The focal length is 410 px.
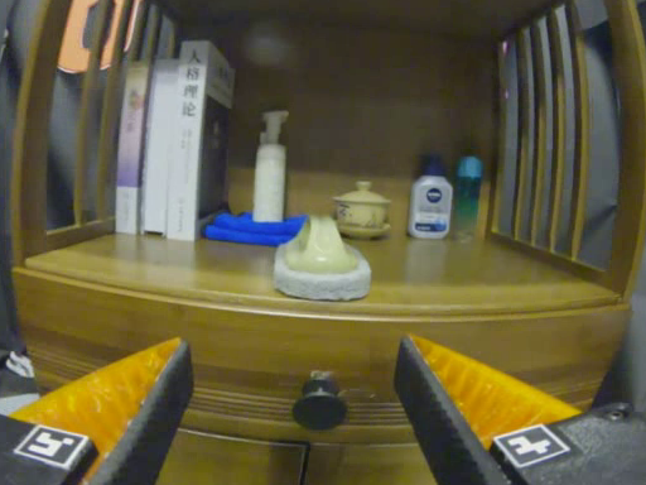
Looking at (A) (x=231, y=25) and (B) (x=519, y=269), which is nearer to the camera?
(B) (x=519, y=269)

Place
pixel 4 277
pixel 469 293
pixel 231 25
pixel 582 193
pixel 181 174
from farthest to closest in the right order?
pixel 4 277 > pixel 231 25 > pixel 181 174 > pixel 582 193 > pixel 469 293

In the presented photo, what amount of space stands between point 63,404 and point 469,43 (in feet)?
2.33

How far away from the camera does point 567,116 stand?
0.39 meters

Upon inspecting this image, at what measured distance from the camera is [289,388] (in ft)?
0.94

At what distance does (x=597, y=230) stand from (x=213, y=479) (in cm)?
90.9

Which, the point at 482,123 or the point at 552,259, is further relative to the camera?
the point at 482,123

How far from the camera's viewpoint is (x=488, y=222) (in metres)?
0.61

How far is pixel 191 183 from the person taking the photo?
455 mm

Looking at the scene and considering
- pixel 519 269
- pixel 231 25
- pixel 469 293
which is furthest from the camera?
pixel 231 25

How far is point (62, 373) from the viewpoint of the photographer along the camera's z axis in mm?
287

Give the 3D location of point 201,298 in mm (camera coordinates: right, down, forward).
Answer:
(-88, 49, 288)

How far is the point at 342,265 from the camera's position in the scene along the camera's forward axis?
297 millimetres

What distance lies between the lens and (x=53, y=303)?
274mm

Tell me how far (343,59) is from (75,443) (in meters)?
0.64

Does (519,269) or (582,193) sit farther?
(519,269)

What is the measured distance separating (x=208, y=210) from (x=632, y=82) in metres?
0.52

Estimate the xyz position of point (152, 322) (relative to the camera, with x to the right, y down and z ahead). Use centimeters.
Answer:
(-12.4, 7.2, 27.7)

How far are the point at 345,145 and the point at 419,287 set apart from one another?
0.35 m

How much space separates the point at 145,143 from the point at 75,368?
309 millimetres

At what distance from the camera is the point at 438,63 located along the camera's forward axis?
1.886 feet

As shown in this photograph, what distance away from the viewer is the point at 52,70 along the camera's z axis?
0.28m

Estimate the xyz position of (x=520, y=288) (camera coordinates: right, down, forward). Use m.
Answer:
(0.177, 0.053, 0.335)
